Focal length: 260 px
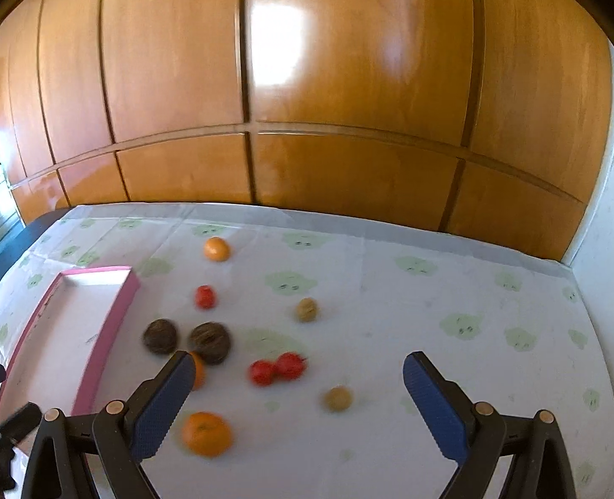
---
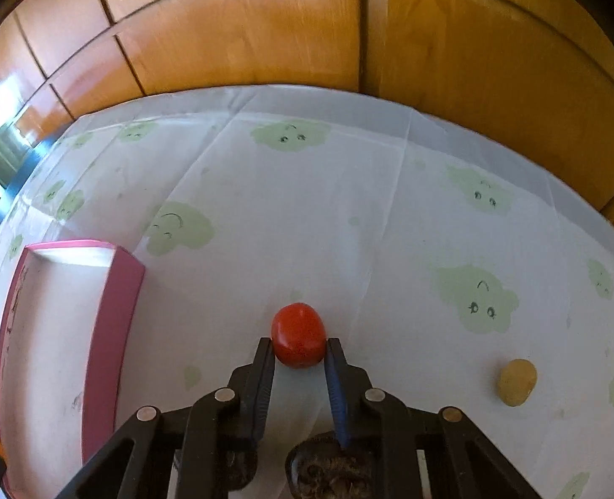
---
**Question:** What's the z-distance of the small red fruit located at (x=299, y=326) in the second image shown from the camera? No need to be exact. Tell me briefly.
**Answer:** 0.11 m, roughly.

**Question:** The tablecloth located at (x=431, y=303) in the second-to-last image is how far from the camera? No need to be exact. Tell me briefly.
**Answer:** About 0.31 m.

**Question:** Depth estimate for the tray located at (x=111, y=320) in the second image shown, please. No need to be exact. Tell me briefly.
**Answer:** The depth is 0.12 m.

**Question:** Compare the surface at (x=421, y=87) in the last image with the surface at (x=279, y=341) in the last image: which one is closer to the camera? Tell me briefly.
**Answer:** Should be the surface at (x=279, y=341) in the last image.

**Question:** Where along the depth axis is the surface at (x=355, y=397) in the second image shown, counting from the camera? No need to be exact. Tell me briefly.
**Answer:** Roughly 0.08 m from the viewpoint.

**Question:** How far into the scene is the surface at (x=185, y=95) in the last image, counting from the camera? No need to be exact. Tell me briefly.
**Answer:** 0.28 m, roughly.

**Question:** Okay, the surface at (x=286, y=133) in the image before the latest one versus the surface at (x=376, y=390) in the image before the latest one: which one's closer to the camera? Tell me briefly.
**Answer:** Should be the surface at (x=376, y=390) in the image before the latest one.

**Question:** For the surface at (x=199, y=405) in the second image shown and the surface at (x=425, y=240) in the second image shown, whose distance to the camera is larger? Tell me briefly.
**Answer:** Looks like the surface at (x=425, y=240) in the second image shown.

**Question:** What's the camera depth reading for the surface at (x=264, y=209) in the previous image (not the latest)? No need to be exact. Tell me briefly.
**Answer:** 0.49 m or so.

